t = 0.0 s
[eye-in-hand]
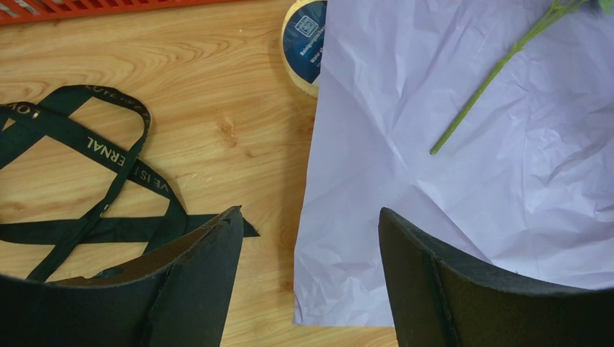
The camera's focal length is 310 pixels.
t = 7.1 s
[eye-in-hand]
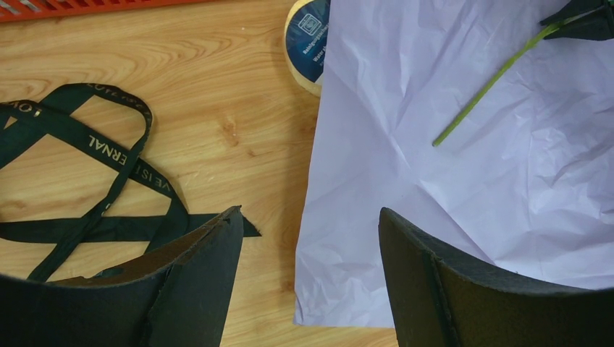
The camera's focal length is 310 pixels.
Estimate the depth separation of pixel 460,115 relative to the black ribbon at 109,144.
It's 4.7 centimetres farther away.

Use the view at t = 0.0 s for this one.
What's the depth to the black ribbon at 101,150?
I'd say 30.8 centimetres.

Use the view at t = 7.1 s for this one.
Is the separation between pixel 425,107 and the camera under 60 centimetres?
yes

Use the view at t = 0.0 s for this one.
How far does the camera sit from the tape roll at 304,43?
Its depth is about 30.7 centimetres.

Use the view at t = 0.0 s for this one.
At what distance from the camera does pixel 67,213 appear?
Estimated at 30.0 centimetres.

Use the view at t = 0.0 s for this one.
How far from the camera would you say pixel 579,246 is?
33.5 centimetres, roughly.

